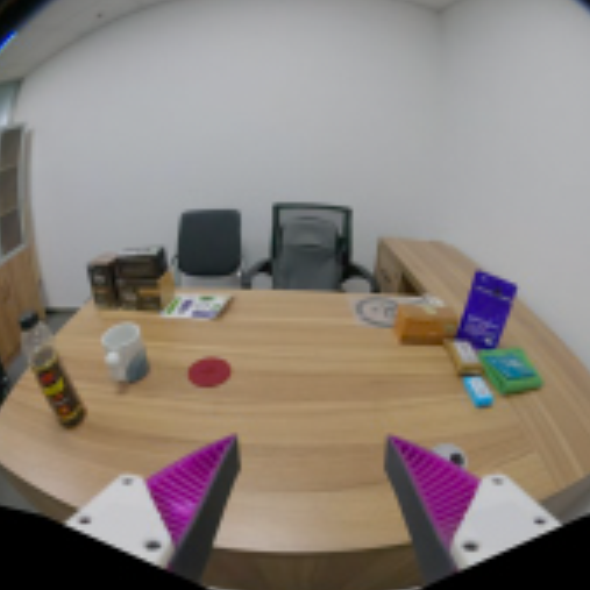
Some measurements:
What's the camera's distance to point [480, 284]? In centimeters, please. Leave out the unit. 67.7
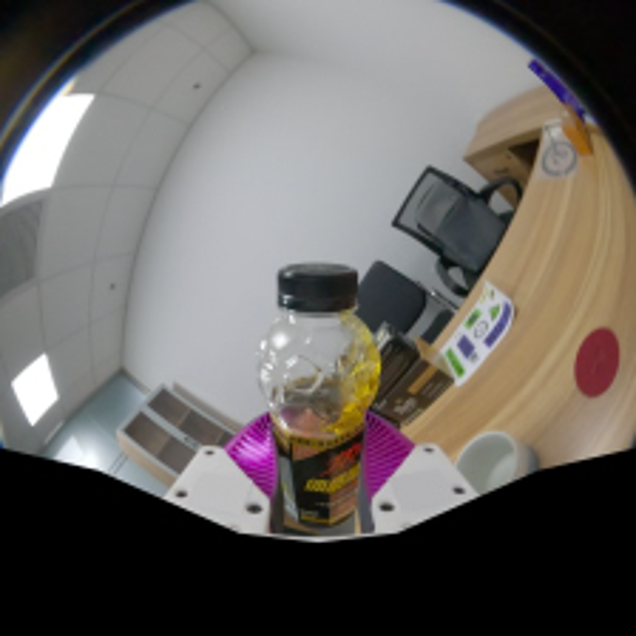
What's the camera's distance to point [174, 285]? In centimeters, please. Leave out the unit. 181.6
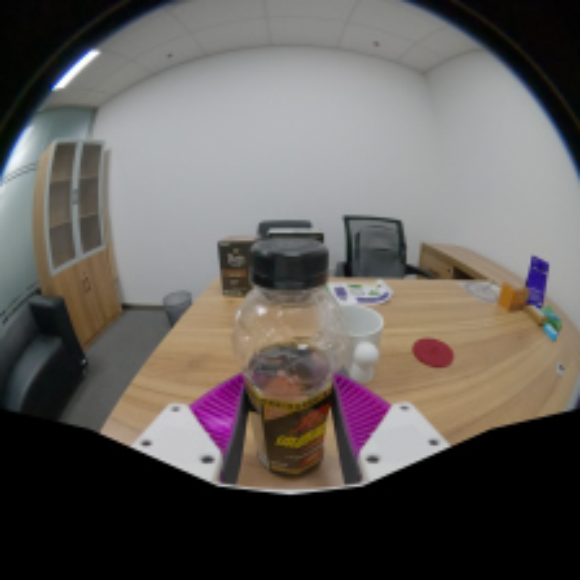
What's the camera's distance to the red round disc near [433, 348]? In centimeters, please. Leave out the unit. 36.3
